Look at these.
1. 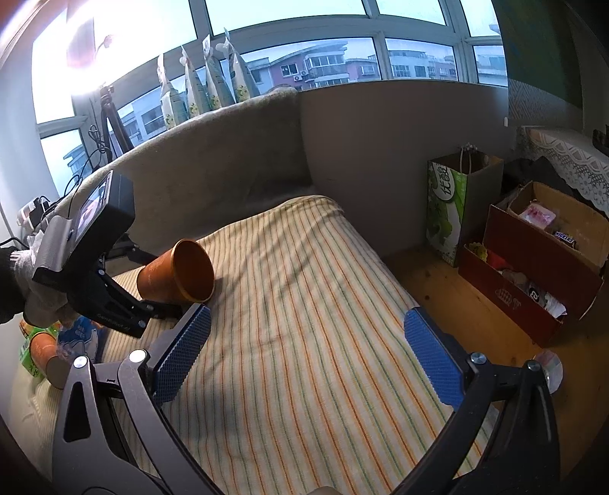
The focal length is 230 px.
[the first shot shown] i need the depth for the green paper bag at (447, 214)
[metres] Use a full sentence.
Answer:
The estimated depth of the green paper bag at (447, 214) from the camera is 0.460 m.
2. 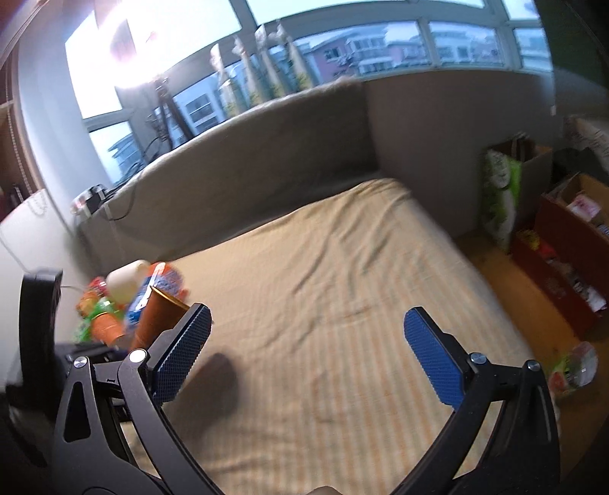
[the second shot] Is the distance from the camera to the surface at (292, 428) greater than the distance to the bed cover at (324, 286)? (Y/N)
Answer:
N
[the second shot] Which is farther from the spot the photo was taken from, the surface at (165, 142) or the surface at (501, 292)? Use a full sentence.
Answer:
As for the surface at (165, 142) and the surface at (501, 292), the farther away is the surface at (165, 142).
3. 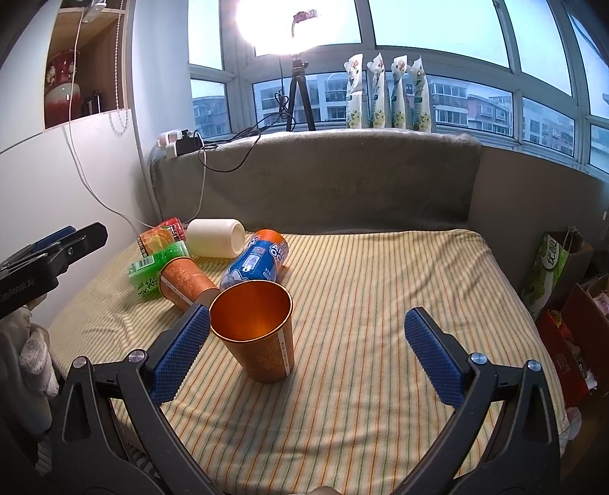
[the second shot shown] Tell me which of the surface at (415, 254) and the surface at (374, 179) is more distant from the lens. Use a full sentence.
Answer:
Between the surface at (415, 254) and the surface at (374, 179), the more distant from the lens is the surface at (374, 179).
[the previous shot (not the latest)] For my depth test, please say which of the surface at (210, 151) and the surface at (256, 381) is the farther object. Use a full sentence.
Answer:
Comparing how far the surface at (210, 151) and the surface at (256, 381) are from the camera, the farther is the surface at (210, 151).
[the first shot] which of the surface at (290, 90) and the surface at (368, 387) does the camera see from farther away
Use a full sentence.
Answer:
Comparing the surface at (290, 90) with the surface at (368, 387), the object at greater depth is the surface at (290, 90).
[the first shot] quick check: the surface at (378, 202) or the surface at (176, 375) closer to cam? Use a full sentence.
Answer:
The surface at (378, 202) and the surface at (176, 375) differ in depth, and the closer of them is the surface at (176, 375).
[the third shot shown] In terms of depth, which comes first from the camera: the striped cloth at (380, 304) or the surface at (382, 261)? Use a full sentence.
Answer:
From the camera's viewpoint, the closer of the striped cloth at (380, 304) and the surface at (382, 261) is the striped cloth at (380, 304).
